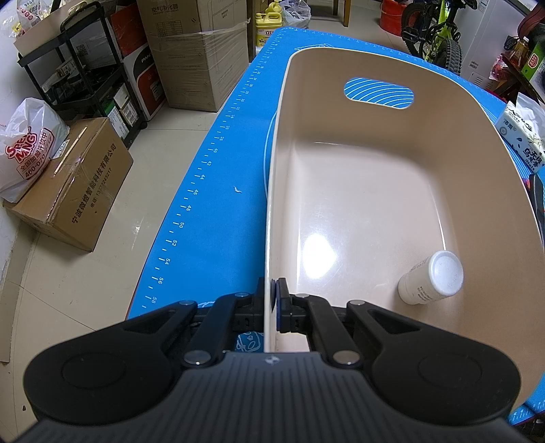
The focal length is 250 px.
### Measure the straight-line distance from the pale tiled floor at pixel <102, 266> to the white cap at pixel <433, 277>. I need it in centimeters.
85.0 cm

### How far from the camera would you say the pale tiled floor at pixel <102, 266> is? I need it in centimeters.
66.9 cm

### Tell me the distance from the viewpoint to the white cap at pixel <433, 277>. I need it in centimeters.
15.8 cm

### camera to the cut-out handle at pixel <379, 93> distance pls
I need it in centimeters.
34.5 cm

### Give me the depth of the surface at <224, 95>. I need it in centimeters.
95.4 cm

